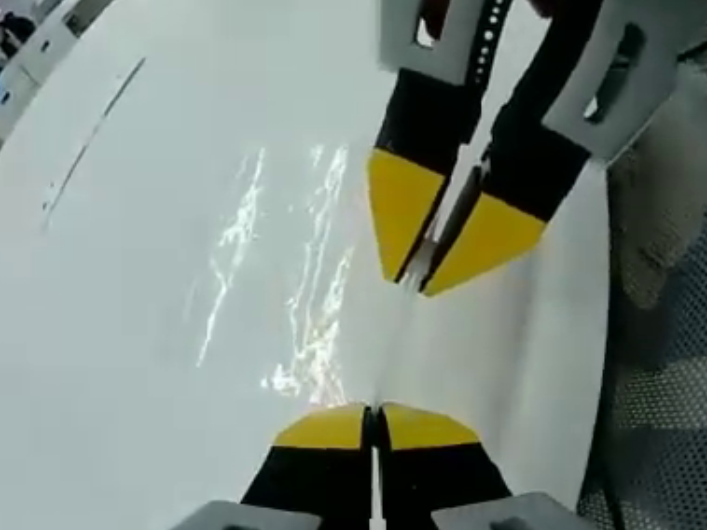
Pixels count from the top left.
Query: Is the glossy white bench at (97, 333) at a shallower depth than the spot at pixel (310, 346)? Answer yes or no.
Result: No.
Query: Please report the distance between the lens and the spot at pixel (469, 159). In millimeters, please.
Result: ~236 mm.
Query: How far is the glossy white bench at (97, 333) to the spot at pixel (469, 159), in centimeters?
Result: ~33.4 cm.
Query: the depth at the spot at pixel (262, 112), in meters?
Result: ~0.327 m.
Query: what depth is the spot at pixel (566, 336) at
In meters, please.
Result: ~0.178 m.
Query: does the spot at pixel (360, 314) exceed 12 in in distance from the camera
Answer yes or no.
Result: No.
